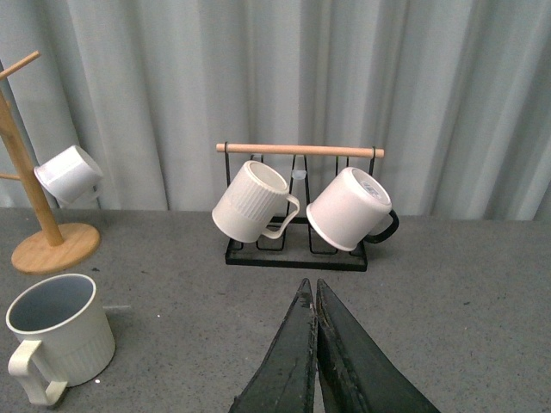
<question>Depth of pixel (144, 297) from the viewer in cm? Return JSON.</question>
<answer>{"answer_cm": 49.2}</answer>
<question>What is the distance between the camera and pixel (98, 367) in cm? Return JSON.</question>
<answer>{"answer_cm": 37.8}</answer>
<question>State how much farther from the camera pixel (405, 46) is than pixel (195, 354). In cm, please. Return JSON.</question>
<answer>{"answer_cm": 16.2}</answer>
